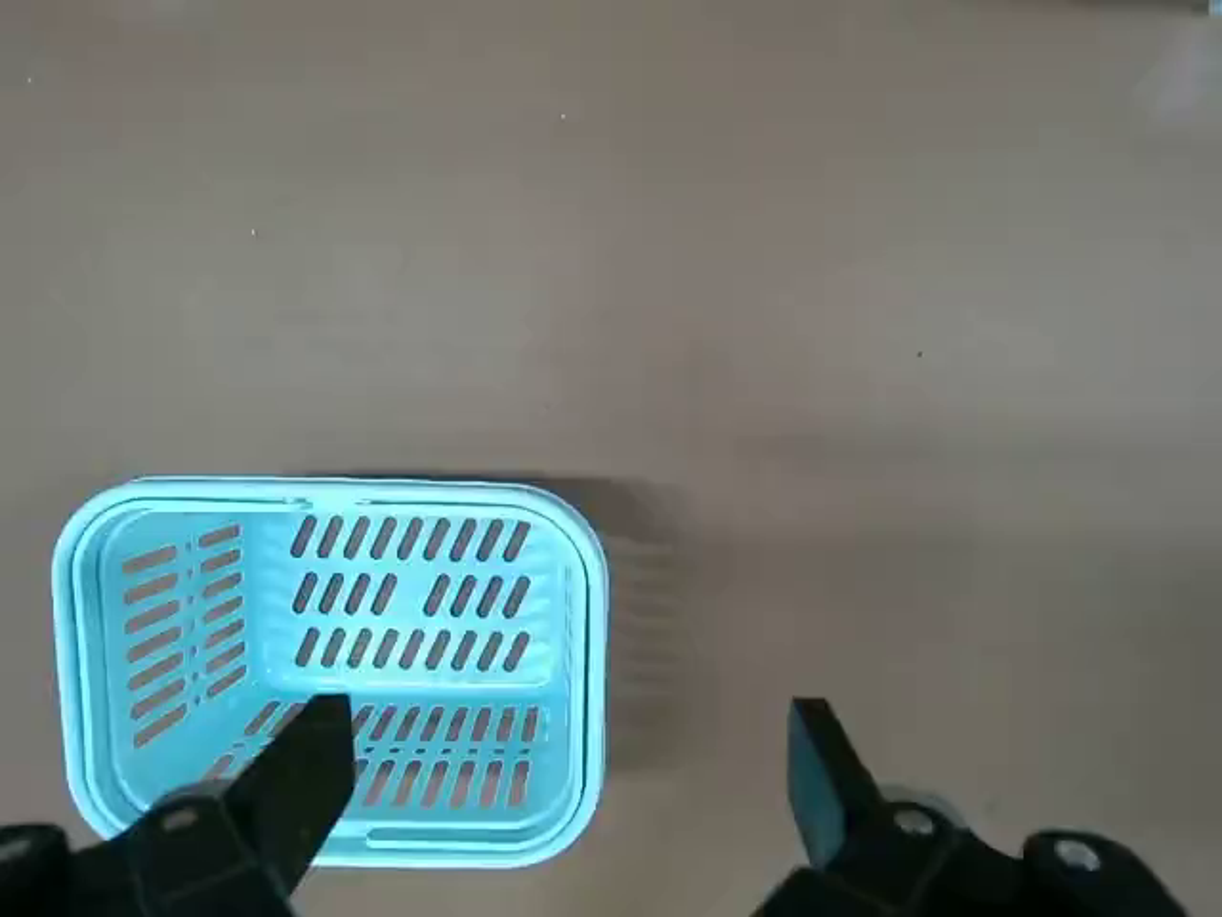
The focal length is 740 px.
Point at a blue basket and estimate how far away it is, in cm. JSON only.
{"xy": [344, 660], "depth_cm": 61.9}
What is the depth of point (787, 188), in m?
0.573
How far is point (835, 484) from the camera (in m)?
0.601
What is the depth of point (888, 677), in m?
0.622
